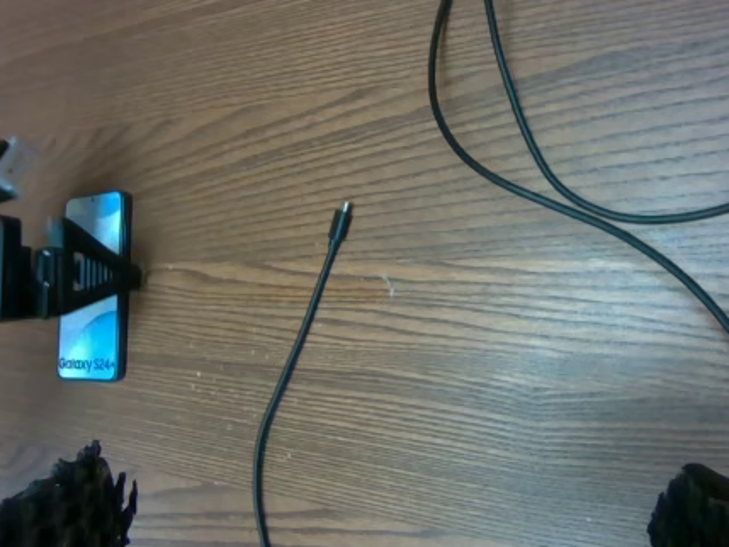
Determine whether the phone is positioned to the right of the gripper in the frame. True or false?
False

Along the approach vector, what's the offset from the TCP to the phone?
~0.323 metres

